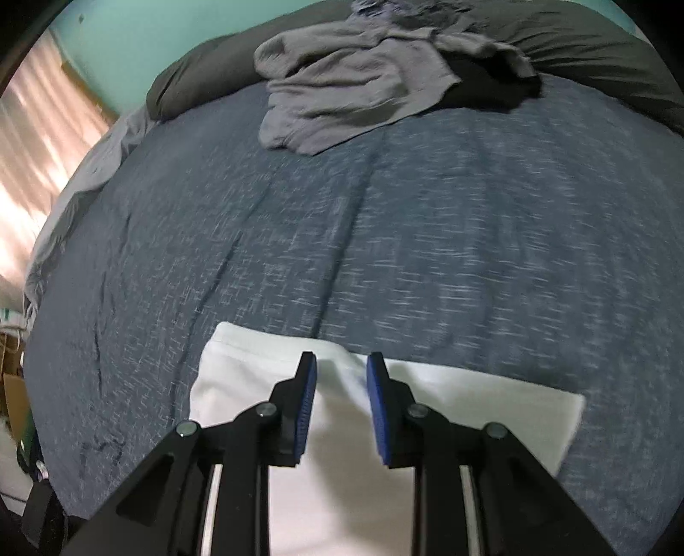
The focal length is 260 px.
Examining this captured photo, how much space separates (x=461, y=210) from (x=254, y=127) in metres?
0.375

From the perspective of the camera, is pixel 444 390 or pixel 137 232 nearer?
pixel 444 390

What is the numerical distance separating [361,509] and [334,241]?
0.182 metres

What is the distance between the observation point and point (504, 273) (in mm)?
155

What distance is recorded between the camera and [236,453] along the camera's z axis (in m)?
0.058

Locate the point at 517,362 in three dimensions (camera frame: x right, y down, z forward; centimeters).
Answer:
(10.2, 4.0, 13.0)

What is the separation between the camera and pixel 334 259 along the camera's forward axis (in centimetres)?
19.5

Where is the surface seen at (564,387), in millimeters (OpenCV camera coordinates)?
(133, 56, 112)

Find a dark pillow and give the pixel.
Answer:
(599, 56)

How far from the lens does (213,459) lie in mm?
66

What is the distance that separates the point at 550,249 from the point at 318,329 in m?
0.182

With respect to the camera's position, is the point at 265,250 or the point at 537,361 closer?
the point at 537,361

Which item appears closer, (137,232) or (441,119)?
(441,119)

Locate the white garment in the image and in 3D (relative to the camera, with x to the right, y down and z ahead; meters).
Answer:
[492, 411], at (0.079, 0.063, 0.117)

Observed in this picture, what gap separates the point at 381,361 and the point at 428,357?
4.5cm

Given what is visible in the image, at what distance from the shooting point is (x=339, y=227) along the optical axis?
0.206 meters

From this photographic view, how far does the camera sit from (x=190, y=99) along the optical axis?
0.588m

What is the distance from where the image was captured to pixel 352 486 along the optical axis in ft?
0.357

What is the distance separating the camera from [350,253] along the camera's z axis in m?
0.196
